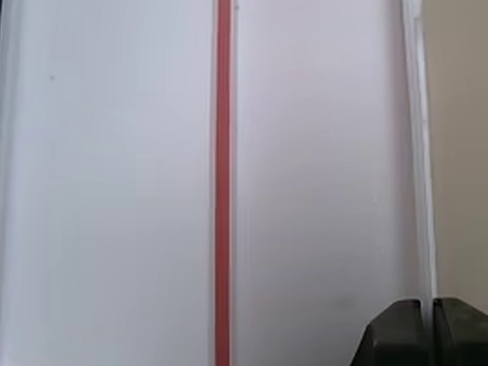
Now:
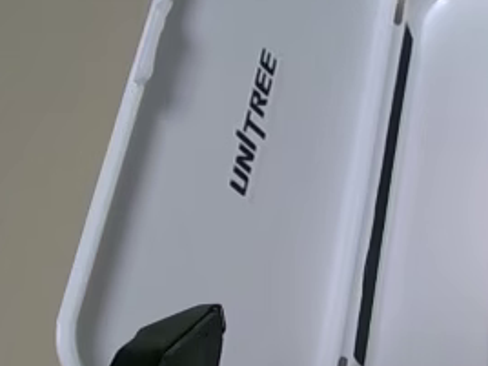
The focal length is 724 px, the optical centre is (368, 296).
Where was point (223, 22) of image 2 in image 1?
out of view
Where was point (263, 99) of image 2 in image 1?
out of view
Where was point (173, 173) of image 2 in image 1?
out of view
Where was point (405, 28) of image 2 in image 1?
out of view
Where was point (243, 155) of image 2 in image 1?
out of view
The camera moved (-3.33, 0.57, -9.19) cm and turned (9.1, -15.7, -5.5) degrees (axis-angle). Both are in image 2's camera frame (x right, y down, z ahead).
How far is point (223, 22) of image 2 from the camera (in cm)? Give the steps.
Match in image 1: out of view, so can't triangulate
Estimated depth ≈ 22.7 cm
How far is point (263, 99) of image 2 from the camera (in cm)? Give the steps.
Match in image 1: out of view, so can't triangulate
Estimated depth ≈ 23.6 cm
